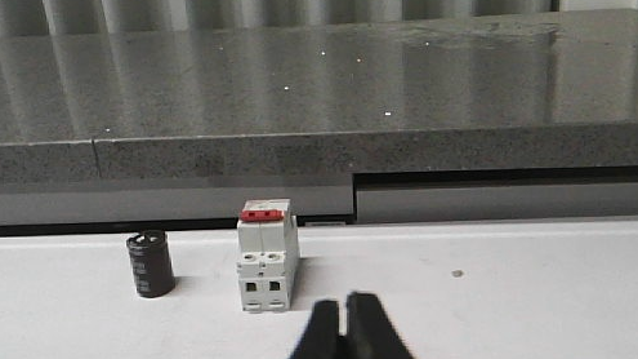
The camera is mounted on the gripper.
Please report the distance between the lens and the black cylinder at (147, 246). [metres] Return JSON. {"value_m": 0.484}
